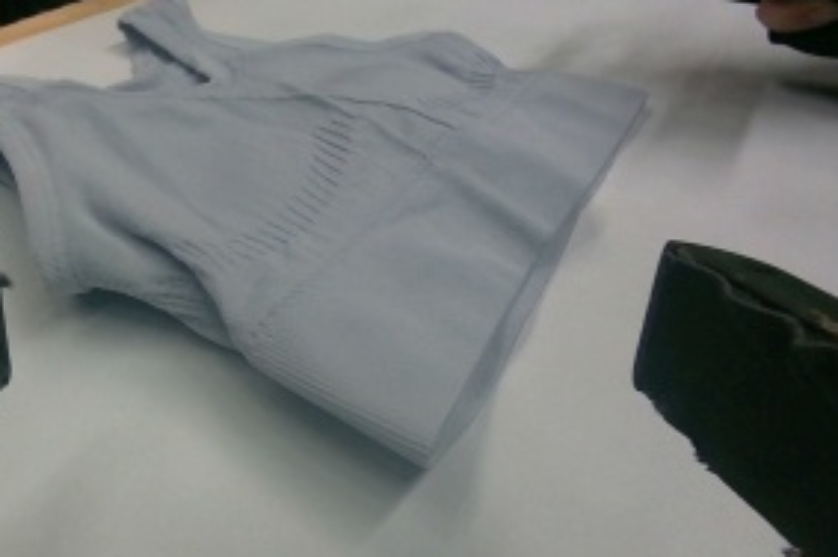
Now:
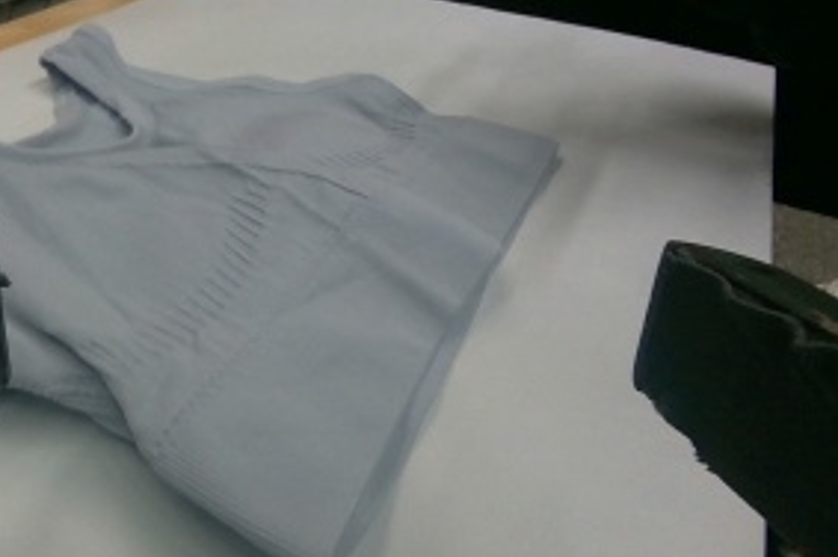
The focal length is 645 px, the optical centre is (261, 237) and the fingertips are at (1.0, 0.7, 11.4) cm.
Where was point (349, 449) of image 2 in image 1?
[446, 351]
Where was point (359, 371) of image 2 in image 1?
[452, 286]
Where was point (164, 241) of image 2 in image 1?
[250, 164]
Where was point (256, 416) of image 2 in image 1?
[351, 314]
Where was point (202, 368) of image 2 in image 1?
[295, 271]
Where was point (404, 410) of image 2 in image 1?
[498, 326]
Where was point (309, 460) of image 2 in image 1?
[407, 356]
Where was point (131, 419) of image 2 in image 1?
[225, 312]
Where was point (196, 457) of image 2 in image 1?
[294, 346]
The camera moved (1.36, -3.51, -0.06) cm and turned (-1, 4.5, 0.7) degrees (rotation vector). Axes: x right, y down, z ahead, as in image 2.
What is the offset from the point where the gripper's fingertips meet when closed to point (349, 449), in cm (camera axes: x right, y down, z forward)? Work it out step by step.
Match in image 1: (446, 351)
Lens distortion: small
Corrected for the turn = (446, 351) rotated by (1, -4.5, -0.7) degrees = (393, 335)
Parallax in y = 335 - 449 = -114 px
Pixels from centre = 335 - 237 = 98 px
Depth = (focal length * move down - pixels from centre * move ahead) / parallax = (645 * (-3.51) - 98 * (-0.06)) / (-114) = (-2263.95 - (-5.88)) / (-114) = -2258.07 / (-114) = 19.8 cm
Right of the camera = (x - centre x) * depth / focal length = (349 - 261) * 19.8 / 645 = 2.7 cm
Down from the camera = (y - centre y) * depth / focal length = (449 - 237) * 19.8 / 645 = 6.5 cm
Offset = (right, down, depth) - fingertips = (2.7, 6.5, 19.8) - (1.0, 0.7, 11.4) = (1.7, 5.8, 8.4) cm
If I closed now, would that point be between the fingertips? no
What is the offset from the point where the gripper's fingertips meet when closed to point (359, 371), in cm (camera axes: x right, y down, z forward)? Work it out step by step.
Match in image 1: (452, 286)
Lens distortion: small
Corrected for the turn = (452, 286) rotated by (1, -4.5, -0.7) degrees = (398, 272)
Parallax in y = 272 - 371 = -99 px
Pixels from centre = 272 - 237 = 35 px
Depth = (focal length * move down - pixels from centre * move ahead) / parallax = (645 * (-3.51) - 35 * (-0.06)) / (-99) = (-2263.95 - (-2.1)) / (-99) = -2261.85 / (-99) = 22.8 cm
Right of the camera = (x - centre x) * depth / focal length = (359 - 261) * 22.8 / 645 = 3.5 cm
Down from the camera = (y - centre y) * depth / focal length = (371 - 237) * 22.8 / 645 = 4.7 cm
Offset = (right, down, depth) - fingertips = (3.5, 4.7, 22.8) - (1.0, 0.7, 11.4) = (2.5, 4.0, 11.4) cm
If I closed now, would that point be between the fingertips? no
